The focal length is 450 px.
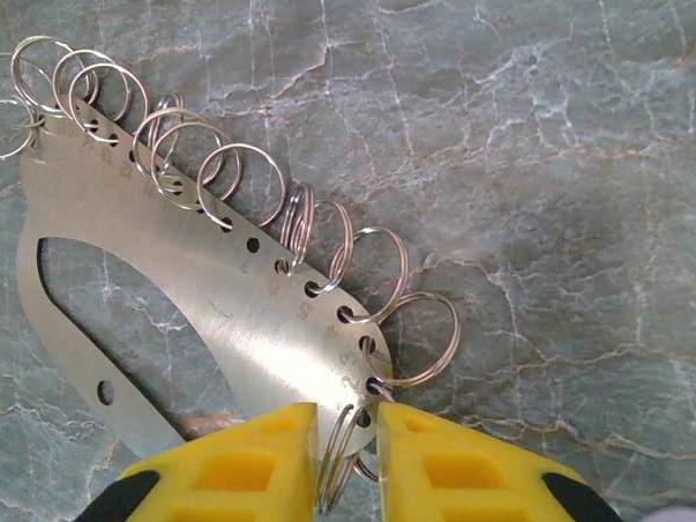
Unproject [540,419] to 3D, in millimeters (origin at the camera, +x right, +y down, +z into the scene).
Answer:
(41, 34, 96)

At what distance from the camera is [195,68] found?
12.8 centimetres

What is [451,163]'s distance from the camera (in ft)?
0.333

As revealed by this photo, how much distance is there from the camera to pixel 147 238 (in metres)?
0.134

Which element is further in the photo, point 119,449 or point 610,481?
point 119,449

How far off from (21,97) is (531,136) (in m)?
0.169

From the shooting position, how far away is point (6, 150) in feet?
0.527

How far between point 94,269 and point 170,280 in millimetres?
34

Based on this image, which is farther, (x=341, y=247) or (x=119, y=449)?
(x=119, y=449)

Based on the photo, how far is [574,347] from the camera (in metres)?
0.093

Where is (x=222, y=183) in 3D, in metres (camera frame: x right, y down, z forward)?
(-0.035, -0.022, 0.124)

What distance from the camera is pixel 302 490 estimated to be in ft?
0.219

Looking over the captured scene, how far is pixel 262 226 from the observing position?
0.394ft

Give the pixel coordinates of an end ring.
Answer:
[341,459]

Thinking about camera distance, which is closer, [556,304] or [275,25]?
[556,304]

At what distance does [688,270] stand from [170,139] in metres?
0.131

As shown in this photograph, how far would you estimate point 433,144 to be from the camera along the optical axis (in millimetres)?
103
